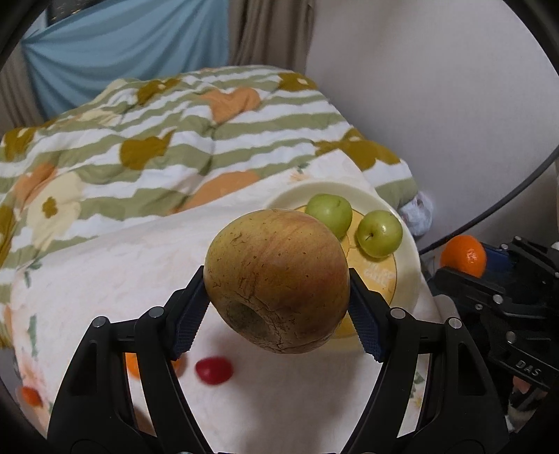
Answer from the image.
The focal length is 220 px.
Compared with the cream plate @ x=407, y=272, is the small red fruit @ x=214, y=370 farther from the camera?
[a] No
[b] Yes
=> a
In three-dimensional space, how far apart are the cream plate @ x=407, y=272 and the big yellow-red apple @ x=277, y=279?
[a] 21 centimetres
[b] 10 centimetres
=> a
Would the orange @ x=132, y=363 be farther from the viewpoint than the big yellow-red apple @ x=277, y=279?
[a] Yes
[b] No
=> a
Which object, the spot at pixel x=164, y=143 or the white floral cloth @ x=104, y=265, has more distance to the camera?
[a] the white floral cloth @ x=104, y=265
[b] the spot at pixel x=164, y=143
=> b
